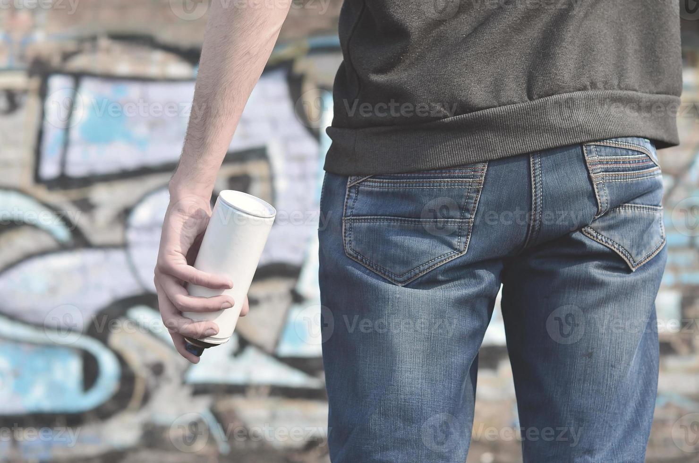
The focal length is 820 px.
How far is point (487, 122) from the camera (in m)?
0.857
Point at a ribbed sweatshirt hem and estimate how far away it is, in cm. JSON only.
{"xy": [503, 132], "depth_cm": 85.4}
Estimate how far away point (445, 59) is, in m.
0.861
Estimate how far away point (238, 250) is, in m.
0.939
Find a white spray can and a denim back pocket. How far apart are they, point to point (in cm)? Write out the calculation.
White spray can: pixel (230, 258), depth ≈ 93.6 cm
Denim back pocket: pixel (411, 219), depth ≈ 86.0 cm
Offset in the image plane ≈ 20.5 cm
Depth offset = 93.6 - 86.0 = 7.6 cm
Straight-line distance = sqrt(offset in the image plane^2 + depth offset^2) = sqrt(20.5^2 + 7.6^2) = 21.9 cm
